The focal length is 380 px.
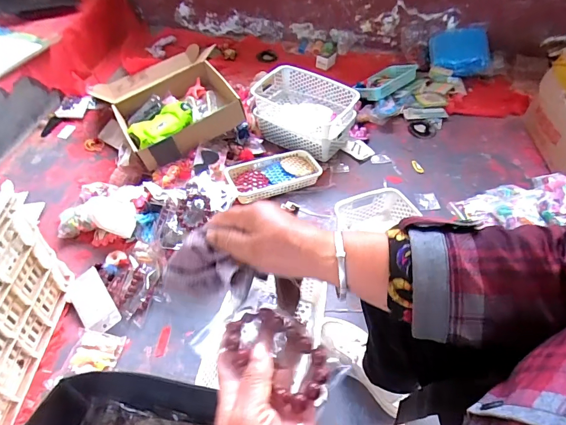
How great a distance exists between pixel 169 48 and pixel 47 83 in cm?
58.2

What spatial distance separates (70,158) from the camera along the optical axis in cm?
118.3

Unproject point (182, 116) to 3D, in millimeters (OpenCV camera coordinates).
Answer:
(-302, -289, 1142)

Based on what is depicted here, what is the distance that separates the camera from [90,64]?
4.957ft

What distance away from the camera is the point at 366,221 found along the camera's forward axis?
1.02 meters

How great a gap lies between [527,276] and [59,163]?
1.25 meters

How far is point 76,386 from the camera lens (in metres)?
0.58

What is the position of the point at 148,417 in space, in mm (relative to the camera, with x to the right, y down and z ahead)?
(-221, 337, 617)

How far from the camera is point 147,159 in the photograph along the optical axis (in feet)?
3.51

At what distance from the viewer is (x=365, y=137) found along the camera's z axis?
1.28 meters

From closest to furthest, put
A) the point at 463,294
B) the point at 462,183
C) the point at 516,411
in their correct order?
the point at 516,411 < the point at 463,294 < the point at 462,183

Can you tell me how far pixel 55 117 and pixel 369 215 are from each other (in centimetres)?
112.3

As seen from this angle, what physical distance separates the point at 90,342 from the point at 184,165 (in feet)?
1.69

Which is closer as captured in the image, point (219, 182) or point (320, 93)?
point (219, 182)

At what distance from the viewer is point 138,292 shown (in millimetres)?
848

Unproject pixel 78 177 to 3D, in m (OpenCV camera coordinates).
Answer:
(-0.607, -0.105, 1.125)

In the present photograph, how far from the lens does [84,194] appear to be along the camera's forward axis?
1.01 m

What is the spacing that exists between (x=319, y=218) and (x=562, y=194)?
0.57m

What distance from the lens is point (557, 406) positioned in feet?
0.65

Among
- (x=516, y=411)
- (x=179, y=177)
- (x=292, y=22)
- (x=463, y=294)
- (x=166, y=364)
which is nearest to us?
(x=516, y=411)

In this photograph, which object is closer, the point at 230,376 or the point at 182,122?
the point at 230,376

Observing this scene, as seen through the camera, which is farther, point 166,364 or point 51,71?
point 51,71

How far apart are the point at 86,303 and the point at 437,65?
1.51 m
